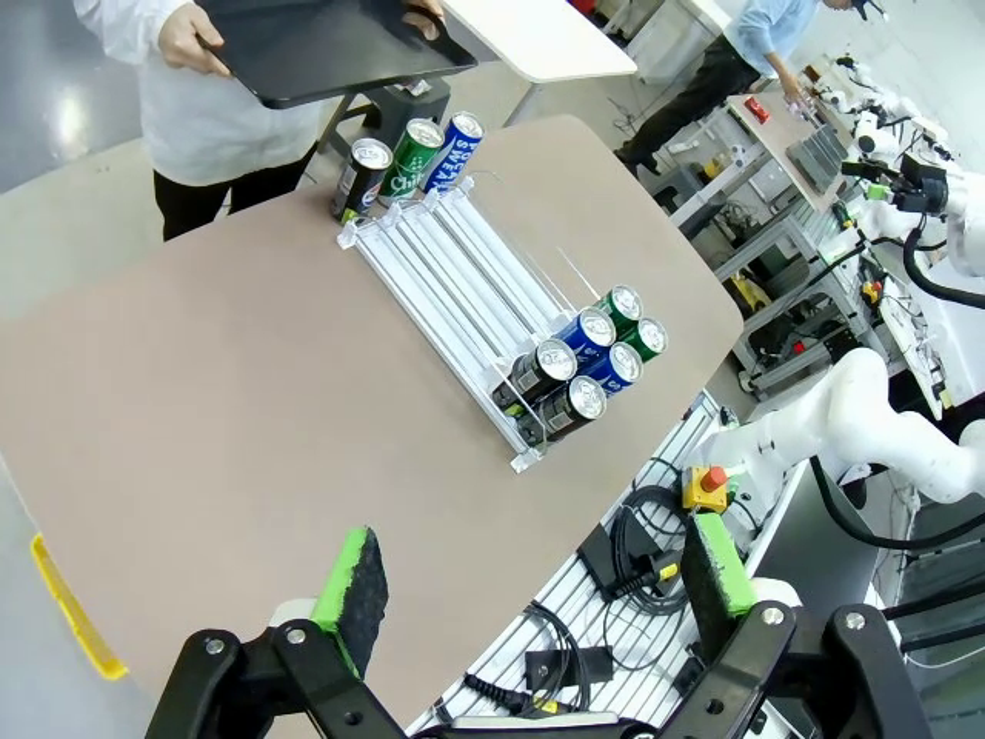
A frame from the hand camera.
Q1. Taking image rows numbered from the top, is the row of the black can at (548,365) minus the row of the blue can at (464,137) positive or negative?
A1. positive

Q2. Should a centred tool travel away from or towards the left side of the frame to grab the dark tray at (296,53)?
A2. towards

